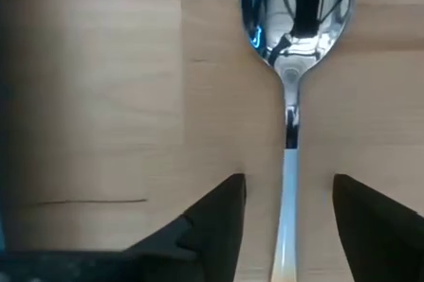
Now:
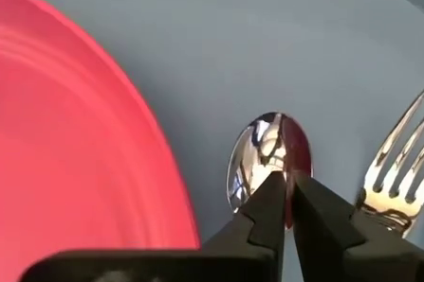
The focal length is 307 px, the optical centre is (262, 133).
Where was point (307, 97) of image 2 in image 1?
out of view
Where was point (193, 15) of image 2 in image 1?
out of view
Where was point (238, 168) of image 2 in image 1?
moved
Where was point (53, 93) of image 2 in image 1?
out of view
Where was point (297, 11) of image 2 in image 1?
out of view
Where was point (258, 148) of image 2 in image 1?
moved
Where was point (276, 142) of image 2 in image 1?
moved
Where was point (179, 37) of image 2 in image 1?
out of view
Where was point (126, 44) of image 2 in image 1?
out of view
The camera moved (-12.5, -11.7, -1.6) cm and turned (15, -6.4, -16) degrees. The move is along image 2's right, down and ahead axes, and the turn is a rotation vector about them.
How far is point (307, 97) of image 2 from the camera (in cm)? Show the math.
Same point in image 1: out of view, so can't triangulate
Depth ≈ 13.0 cm
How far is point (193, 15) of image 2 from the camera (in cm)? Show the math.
Same point in image 1: out of view, so can't triangulate
Depth ≈ 13.8 cm
